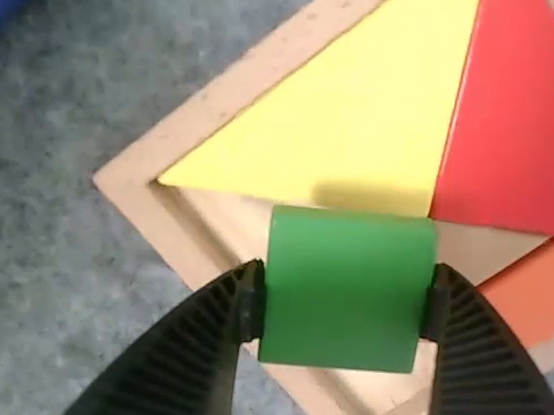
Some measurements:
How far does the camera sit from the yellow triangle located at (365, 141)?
13.6 cm
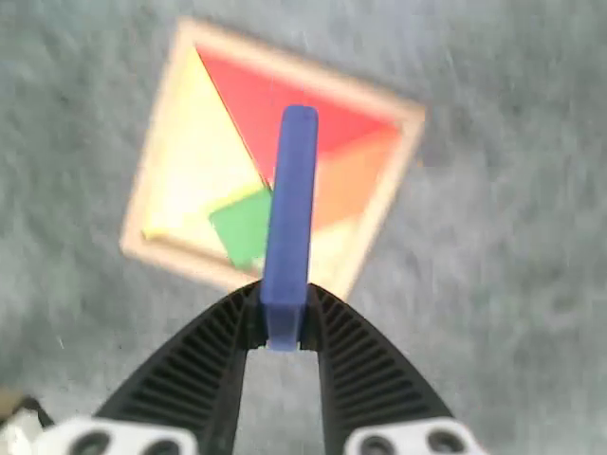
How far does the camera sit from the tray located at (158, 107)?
21.7 cm
